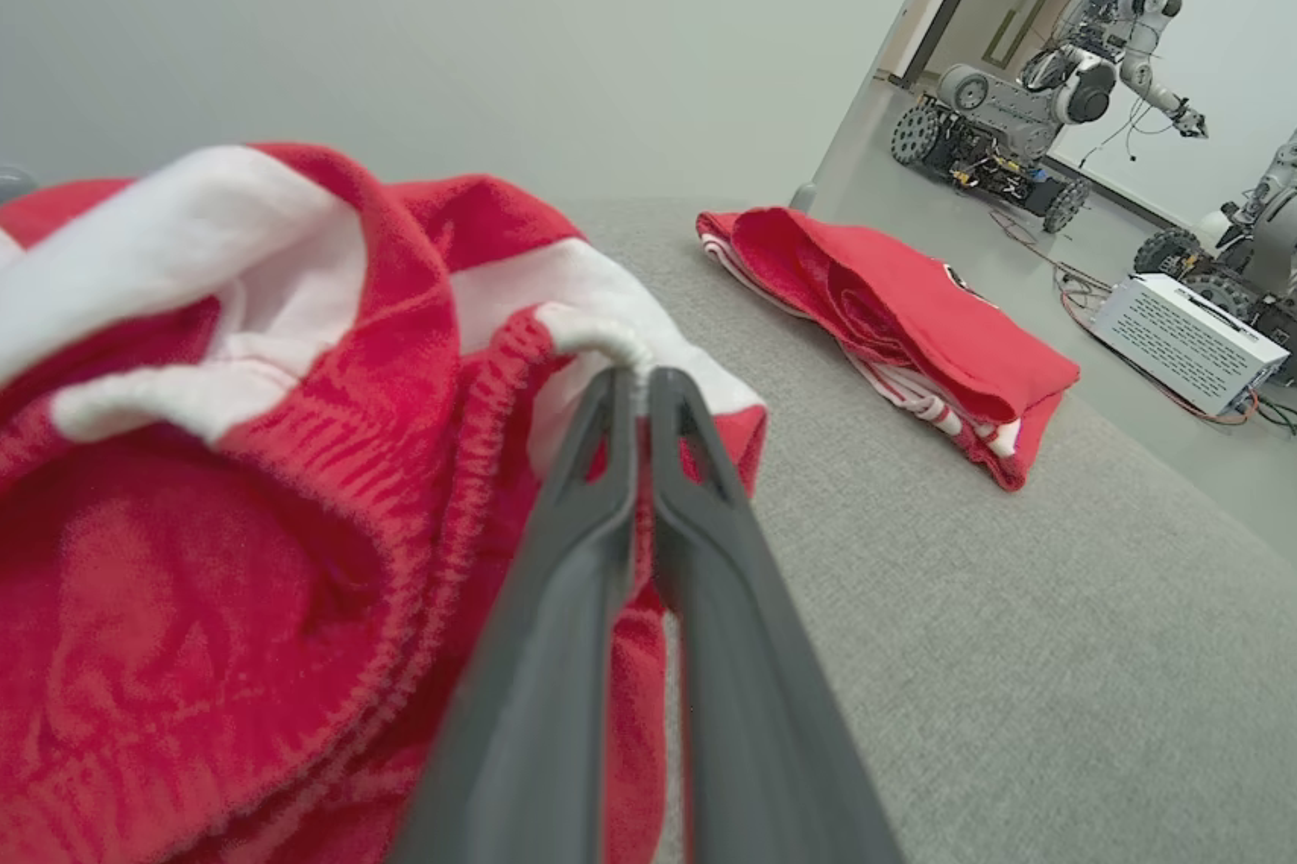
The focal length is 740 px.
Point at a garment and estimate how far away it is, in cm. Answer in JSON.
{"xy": [945, 356], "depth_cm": 33.8}
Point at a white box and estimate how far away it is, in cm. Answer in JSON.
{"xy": [1161, 325], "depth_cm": 164.5}
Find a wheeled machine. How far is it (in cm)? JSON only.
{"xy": [978, 128], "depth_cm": 255.8}
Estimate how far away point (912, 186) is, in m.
2.505
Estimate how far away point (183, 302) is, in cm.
9.6
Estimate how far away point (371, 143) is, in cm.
63.8
